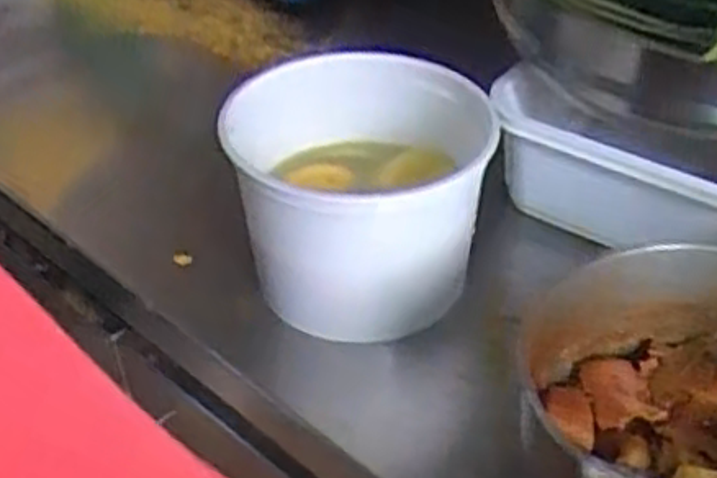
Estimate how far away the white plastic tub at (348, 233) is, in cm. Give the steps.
Opposite edges: (358, 51), (358, 345)
True size ≈ 18.7 cm
Size in the image = 345 - 51 = 294 px
Focal length ≈ 980 px
Depth = focal length * true size / size in the image = 980 * 18.7 / 294 = 62.3 cm
